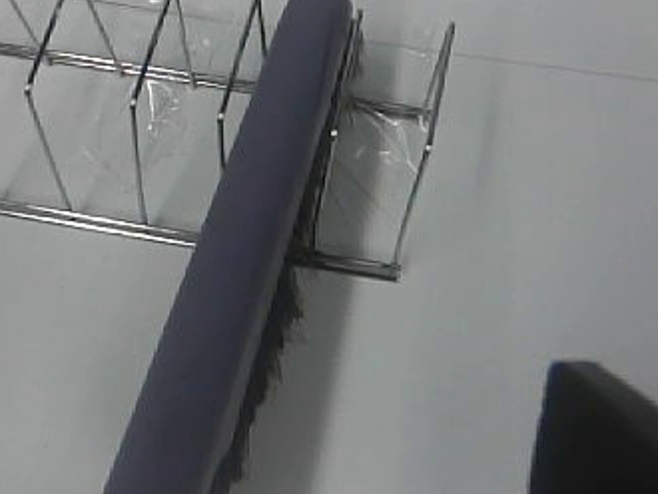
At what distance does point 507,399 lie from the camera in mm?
429

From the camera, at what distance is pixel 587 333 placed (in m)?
0.441

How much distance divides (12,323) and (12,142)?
0.297ft

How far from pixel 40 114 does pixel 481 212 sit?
0.213m

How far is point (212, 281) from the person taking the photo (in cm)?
32.1

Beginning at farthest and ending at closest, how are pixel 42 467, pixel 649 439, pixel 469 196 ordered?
pixel 469 196
pixel 42 467
pixel 649 439

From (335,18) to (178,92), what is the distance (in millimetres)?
117

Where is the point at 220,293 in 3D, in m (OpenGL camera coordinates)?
(-0.035, -0.015, -0.319)

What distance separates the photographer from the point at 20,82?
1.559ft

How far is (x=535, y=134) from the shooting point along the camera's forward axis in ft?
1.563

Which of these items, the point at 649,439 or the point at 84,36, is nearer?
the point at 649,439

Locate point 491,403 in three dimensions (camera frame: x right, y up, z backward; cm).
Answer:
(6.7, -6.4, -42.8)

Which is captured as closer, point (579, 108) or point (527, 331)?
point (527, 331)

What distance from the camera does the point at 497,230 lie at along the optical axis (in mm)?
457

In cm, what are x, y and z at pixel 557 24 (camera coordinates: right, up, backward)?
(11.3, 11.0, -50.0)

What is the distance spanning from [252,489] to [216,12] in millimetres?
233

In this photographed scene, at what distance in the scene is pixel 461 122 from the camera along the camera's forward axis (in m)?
0.477

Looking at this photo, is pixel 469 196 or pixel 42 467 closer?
pixel 42 467

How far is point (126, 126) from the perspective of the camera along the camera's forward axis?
0.468 m

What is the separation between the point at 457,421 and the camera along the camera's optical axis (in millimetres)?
424

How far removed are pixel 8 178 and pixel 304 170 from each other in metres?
0.171

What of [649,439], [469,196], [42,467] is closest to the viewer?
[649,439]
